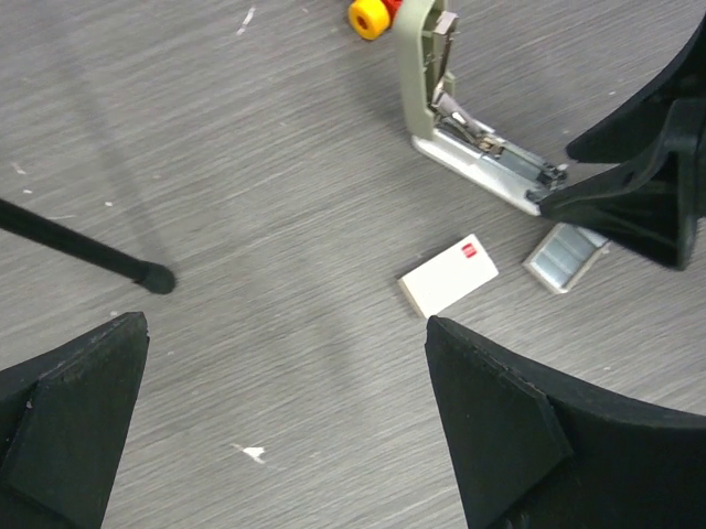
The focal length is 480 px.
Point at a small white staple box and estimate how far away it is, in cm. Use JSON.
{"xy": [444, 280], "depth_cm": 30.0}
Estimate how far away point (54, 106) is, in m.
0.325
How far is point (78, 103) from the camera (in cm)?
32.6
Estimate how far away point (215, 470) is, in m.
0.302
